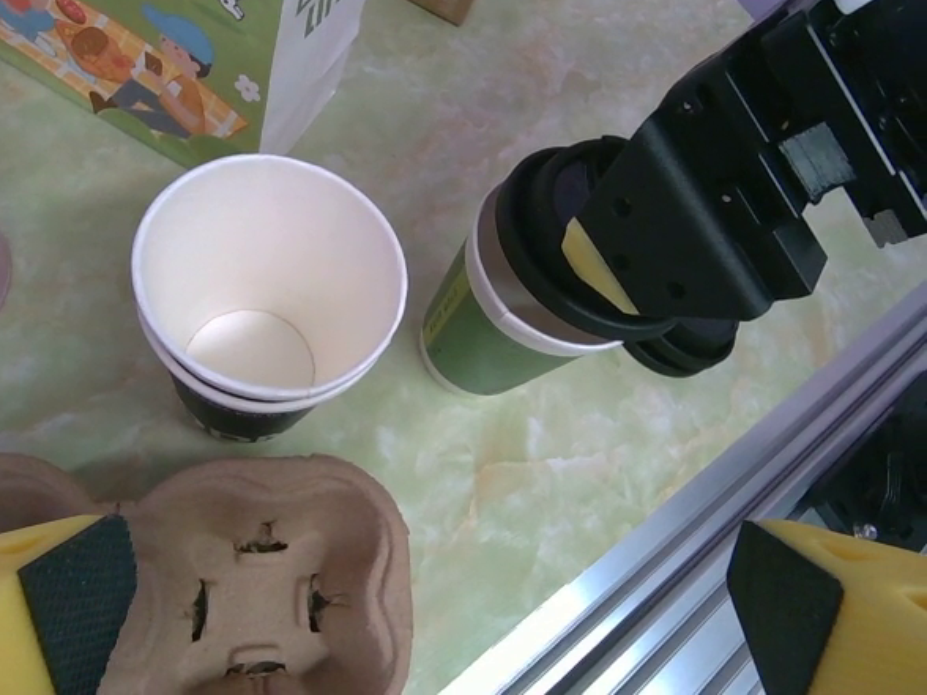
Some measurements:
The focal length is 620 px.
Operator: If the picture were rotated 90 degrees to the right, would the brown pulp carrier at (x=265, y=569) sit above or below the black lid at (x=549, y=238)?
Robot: Above
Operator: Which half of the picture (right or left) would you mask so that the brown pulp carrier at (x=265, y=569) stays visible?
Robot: Right
